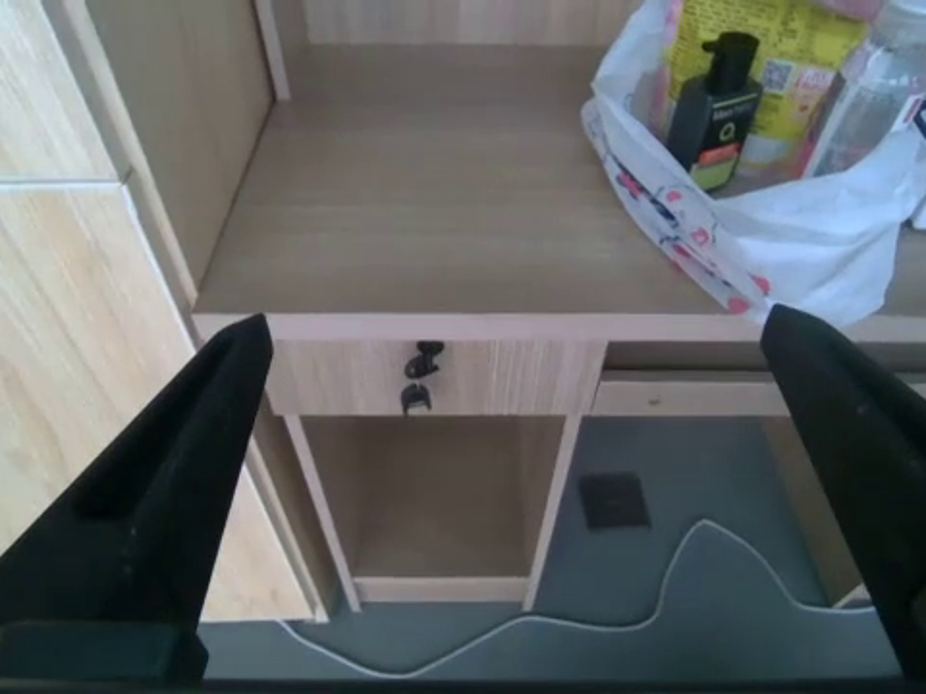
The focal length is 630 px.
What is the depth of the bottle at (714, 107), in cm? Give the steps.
Physical size ≈ 5.9 cm
Edge pixels: (679, 95), (750, 120)
Size in the image = √((750 - 679)² + (120 - 95)²) = 75 px
Distance = focal length · physical size / size in the image = 630 · 5.9 / 75 = 49.6 cm
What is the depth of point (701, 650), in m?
0.900
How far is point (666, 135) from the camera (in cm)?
52.5
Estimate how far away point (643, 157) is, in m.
0.451
